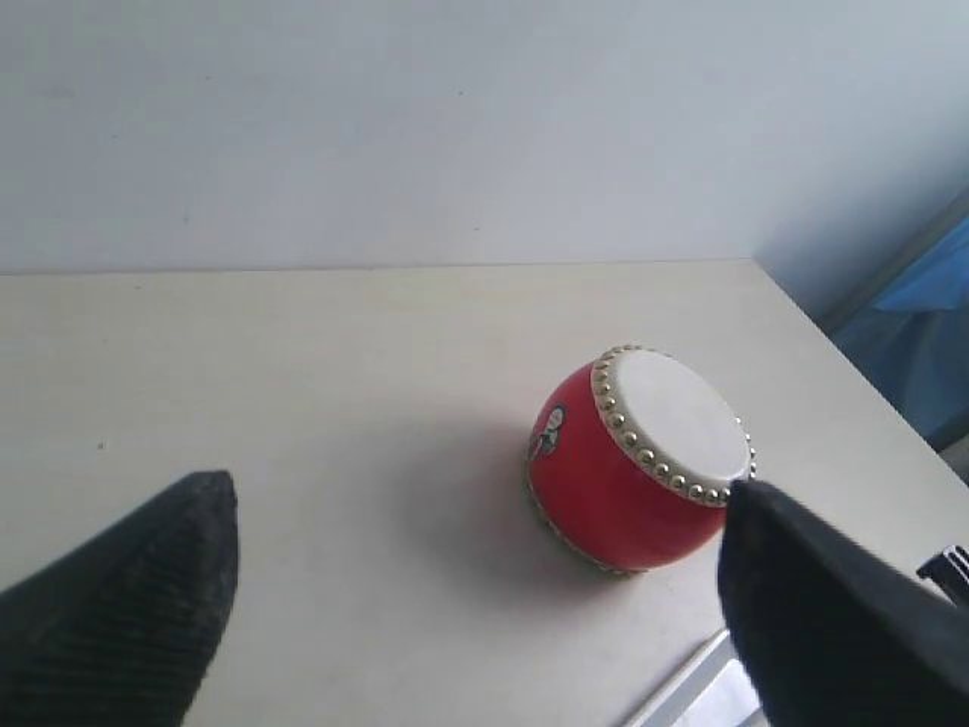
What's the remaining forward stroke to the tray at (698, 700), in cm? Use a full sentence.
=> To be level with the tray, the gripper must still advance 24.8 cm.
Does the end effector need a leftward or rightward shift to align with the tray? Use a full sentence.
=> The lateral correction needed for the tray is to the right.
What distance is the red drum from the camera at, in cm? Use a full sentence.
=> The z-distance from the camera to the red drum is 43.4 cm.
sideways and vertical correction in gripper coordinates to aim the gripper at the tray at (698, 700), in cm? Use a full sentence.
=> The alignment correction needed for the tray at (698, 700) in the gripper frame is 13.0 cm to the right and 29.9 cm down.
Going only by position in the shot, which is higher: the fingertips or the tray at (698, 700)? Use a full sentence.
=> The fingertips are higher in the shot.
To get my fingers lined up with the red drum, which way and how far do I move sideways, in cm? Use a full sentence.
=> I need to move sideways to line up with the red drum, and the move is 8.8 cm to the right.
